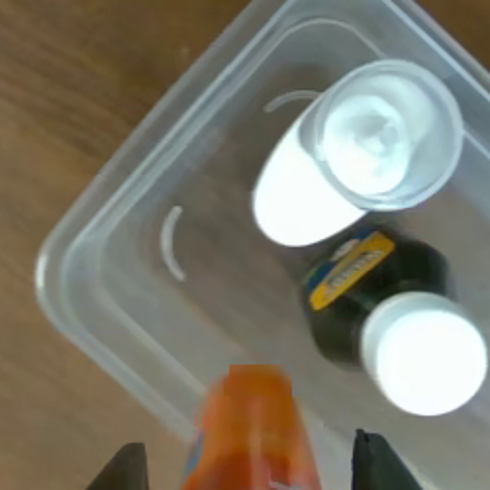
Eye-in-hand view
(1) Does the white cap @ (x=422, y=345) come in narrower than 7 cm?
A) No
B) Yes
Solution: B)
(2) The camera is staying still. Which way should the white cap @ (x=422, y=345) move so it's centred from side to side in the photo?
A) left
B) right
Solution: A)
